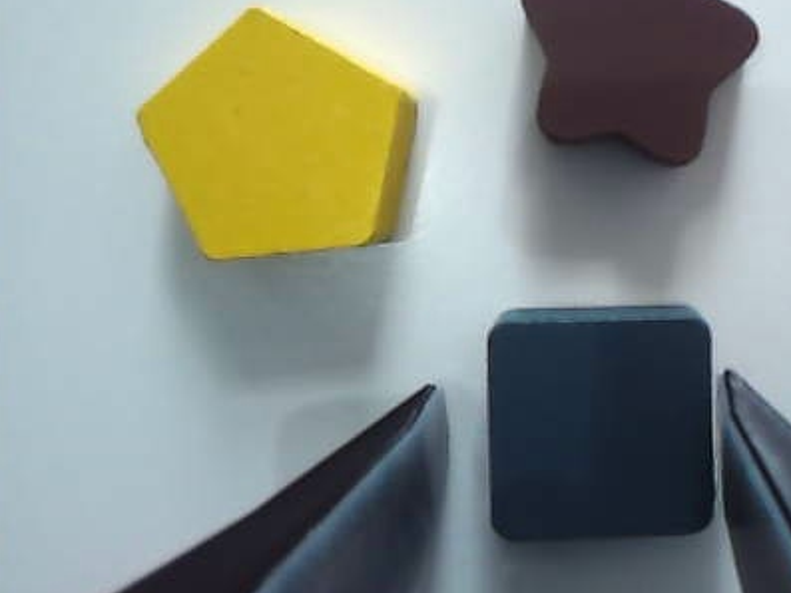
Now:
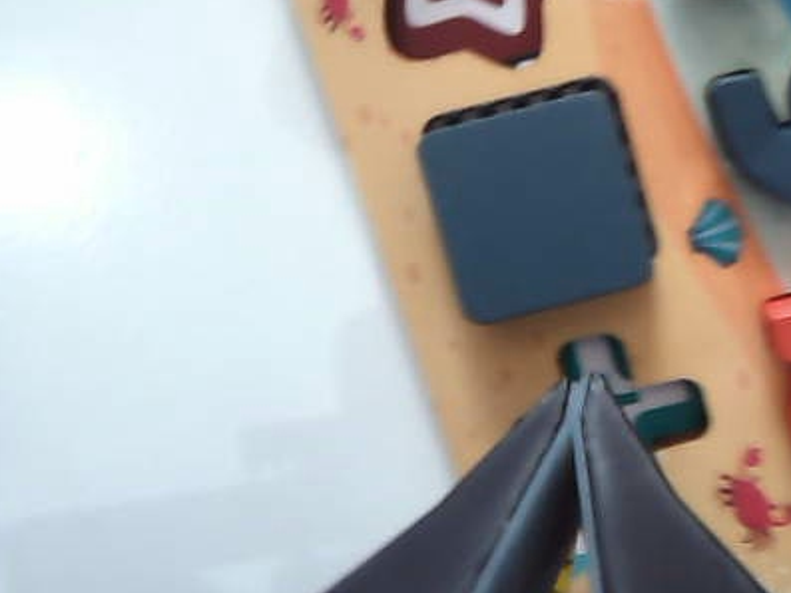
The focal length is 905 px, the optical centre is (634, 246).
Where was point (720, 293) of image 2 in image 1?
out of view
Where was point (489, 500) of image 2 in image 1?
on the gripper
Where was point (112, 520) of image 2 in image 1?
out of view
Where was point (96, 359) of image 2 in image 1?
out of view
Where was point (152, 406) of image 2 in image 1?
out of view
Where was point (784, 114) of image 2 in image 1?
out of view
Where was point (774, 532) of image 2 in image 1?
out of view
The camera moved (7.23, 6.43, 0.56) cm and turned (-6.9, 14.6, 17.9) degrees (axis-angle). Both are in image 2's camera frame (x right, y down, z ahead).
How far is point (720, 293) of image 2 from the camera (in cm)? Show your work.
Same point in image 1: out of view, so can't triangulate
Estimated depth ≈ 15.9 cm
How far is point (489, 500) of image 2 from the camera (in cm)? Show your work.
Same point in image 1: it moves with the camera, so can't triangulate
Estimated depth ≈ 10.1 cm
